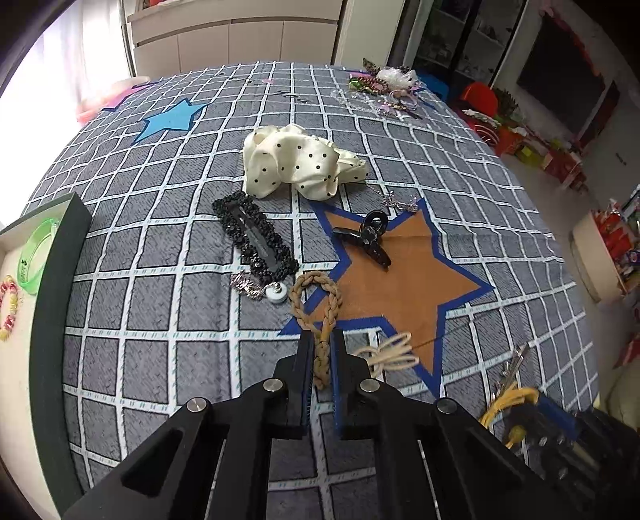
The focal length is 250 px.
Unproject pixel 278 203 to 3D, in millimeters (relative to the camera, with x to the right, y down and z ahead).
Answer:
(-33, -53, 181)

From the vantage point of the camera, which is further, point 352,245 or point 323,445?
point 352,245

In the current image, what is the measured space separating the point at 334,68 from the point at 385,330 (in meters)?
0.562

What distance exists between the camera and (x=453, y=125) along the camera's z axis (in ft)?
1.152

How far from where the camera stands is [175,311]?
0.129m

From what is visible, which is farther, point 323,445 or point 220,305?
point 220,305

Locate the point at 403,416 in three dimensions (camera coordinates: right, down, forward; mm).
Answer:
(25, 43, 64)

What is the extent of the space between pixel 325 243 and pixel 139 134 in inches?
11.52

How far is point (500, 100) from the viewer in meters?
1.480

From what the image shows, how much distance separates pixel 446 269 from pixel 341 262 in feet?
0.276

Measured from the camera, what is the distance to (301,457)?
0.102 metres

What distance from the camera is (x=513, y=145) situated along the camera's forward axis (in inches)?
63.81

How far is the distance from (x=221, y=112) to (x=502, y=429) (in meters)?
0.433

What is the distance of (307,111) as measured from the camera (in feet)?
0.876

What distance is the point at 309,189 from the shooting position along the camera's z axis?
16.7 centimetres

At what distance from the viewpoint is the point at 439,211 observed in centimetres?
20.6

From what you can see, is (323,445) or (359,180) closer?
(323,445)

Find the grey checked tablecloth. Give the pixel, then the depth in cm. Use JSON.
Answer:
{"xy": [160, 240], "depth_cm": 15.1}
